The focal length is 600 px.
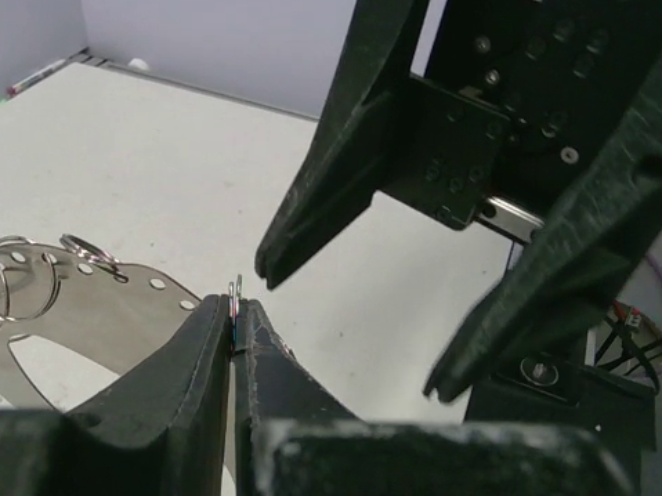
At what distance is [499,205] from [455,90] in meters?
0.045

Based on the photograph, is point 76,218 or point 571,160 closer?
point 571,160

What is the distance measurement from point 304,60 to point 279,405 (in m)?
0.829

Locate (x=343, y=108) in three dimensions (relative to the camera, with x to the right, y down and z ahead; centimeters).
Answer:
(0.3, -4.5, 19.2)

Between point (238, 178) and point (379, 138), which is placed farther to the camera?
point (238, 178)

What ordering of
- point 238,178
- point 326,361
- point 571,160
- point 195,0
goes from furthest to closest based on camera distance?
1. point 195,0
2. point 238,178
3. point 326,361
4. point 571,160

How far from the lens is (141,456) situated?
0.153 feet

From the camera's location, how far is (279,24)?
83.8 cm

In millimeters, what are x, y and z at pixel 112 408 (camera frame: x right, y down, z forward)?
(-29, 21, 77)

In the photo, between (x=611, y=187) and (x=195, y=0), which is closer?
(x=611, y=187)

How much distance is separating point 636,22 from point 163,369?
6.38 inches

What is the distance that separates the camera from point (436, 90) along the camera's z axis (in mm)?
215

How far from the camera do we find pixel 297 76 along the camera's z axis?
2.873ft

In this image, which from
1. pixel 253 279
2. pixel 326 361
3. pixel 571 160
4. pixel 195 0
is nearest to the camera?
pixel 571 160

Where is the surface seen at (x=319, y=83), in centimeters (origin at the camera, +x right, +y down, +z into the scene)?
(-1.8, -23.9, 87.0)

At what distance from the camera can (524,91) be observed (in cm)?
20.3

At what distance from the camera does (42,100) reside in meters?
0.817

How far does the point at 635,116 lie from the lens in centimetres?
16.5

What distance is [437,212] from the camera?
234mm

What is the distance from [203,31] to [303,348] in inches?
22.78

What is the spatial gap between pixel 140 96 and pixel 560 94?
2.495 ft

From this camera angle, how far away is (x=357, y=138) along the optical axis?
196mm

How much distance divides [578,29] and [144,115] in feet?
2.347
